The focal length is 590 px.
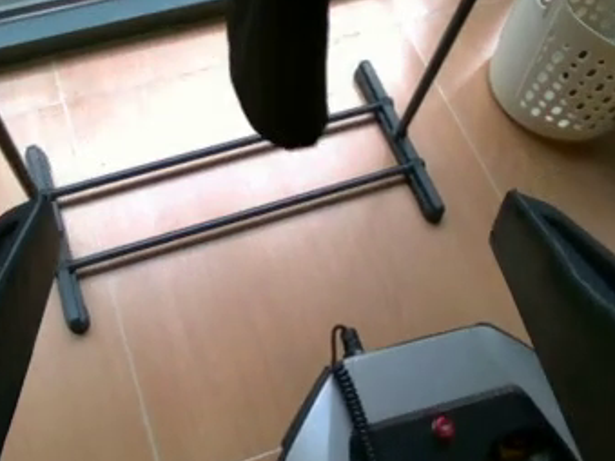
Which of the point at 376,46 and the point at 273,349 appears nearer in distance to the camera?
the point at 273,349

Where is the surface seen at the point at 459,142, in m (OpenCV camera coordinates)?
(0.335, -0.197, 1.382)

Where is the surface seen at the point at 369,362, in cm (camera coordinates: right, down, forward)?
(8.6, 18.9, 86.9)

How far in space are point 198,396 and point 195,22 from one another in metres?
0.87

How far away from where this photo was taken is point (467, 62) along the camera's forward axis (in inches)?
58.57

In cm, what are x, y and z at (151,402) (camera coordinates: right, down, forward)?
(-28.0, 30.6, 103.1)

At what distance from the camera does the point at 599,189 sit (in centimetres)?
139.0

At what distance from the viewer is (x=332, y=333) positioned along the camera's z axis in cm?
107.1

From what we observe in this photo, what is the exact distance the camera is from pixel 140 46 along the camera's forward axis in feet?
4.42

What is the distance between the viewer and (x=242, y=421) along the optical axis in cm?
104.8

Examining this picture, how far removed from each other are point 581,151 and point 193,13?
945 mm

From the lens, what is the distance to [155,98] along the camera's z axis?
1.29m

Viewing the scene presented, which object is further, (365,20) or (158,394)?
(365,20)

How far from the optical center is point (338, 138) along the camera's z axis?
1.33m

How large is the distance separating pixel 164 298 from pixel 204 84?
0.51m

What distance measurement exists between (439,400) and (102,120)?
0.88 metres

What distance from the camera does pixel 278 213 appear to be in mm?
1226

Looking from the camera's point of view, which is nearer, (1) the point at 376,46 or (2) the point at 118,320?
(2) the point at 118,320

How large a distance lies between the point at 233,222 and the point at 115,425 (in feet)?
1.47

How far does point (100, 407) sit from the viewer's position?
1.01 metres

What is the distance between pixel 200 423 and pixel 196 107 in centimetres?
66.7
